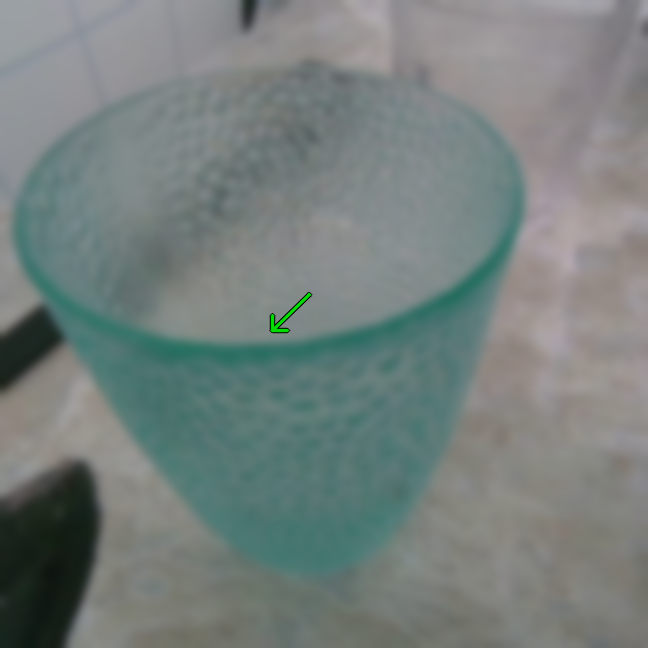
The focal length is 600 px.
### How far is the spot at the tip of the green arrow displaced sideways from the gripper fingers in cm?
It comes to 2.9 centimetres to the left.

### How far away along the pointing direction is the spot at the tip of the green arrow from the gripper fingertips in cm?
Approximately 6.5 centimetres.

